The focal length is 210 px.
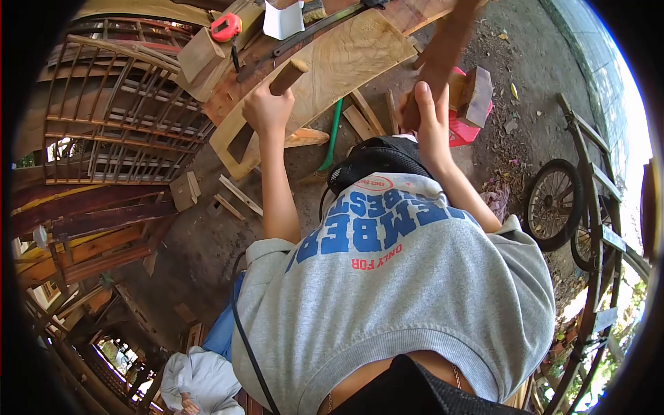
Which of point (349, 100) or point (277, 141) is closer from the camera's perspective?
point (277, 141)

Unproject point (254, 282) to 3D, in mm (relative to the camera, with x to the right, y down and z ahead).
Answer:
(-107, 94, 254)

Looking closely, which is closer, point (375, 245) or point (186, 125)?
point (375, 245)

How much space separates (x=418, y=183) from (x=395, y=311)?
0.234 meters

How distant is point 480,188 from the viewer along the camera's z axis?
1.212 m

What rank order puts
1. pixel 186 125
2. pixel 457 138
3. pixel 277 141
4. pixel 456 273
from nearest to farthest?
pixel 456 273
pixel 277 141
pixel 457 138
pixel 186 125

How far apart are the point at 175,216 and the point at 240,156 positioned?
1.709 meters

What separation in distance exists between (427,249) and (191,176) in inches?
65.91

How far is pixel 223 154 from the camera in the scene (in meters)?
0.402

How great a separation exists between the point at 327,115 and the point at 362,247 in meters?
1.131

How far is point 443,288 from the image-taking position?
16.1 cm

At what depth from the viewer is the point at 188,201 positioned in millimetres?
1374

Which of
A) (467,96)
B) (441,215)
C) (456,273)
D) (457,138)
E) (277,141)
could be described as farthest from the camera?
(457,138)

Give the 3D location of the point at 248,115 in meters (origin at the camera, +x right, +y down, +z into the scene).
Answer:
(-0.141, -0.154, 0.299)

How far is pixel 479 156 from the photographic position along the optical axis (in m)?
1.159

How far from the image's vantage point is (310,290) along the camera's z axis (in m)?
0.198

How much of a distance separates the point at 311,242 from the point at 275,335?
11.1cm

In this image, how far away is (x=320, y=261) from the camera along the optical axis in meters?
0.217

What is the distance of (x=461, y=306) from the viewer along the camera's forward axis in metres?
0.143

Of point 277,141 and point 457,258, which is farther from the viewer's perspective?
point 277,141

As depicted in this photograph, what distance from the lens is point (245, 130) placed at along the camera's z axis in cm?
34.9

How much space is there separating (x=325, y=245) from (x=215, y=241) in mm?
1765

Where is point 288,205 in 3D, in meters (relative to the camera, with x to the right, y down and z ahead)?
(-0.083, -0.010, 0.367)
